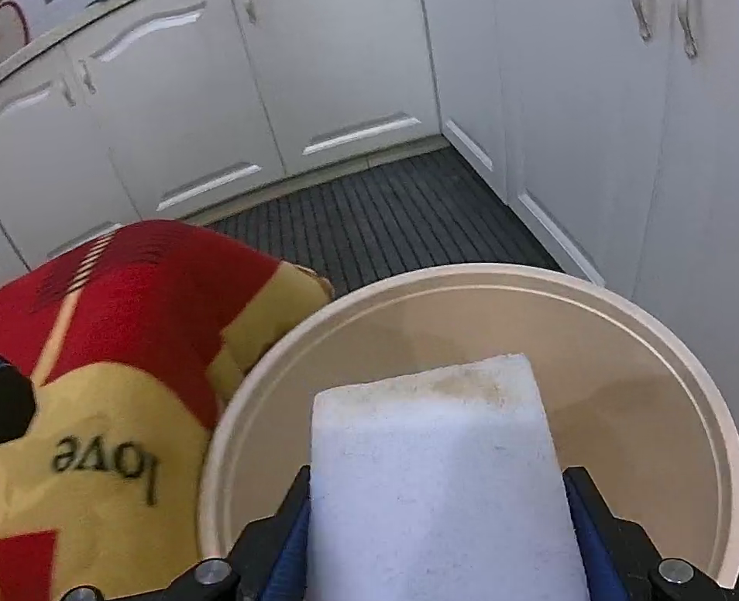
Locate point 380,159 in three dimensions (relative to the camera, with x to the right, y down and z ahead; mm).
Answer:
(25, -419, 1380)

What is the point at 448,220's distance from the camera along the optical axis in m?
1.103

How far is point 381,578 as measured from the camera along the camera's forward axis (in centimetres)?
8.0

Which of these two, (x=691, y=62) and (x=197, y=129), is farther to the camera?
(x=197, y=129)

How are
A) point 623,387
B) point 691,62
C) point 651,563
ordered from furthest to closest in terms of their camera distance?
point 691,62 → point 623,387 → point 651,563

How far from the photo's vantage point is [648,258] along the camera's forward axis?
0.542 meters

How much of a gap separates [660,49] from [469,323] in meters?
0.373

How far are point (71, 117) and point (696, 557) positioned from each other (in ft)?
4.828

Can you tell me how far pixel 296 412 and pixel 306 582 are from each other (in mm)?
201

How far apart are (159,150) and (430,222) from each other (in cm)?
77.7

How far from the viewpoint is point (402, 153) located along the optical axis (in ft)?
4.528

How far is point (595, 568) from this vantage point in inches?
2.73

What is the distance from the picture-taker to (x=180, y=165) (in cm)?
125.3

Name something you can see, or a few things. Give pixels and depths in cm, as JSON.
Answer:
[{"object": "dark slatted floor mat", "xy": [370, 225], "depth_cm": 116.7}, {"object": "white foam block", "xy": [448, 550], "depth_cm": 8.0}, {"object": "round cream bucket", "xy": [718, 418], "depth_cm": 17.8}]

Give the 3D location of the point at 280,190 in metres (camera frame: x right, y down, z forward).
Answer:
(-0.266, -0.326, 1.377)

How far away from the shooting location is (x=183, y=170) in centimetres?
126.2

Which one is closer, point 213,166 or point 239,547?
point 239,547

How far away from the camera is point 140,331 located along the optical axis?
0.227 metres
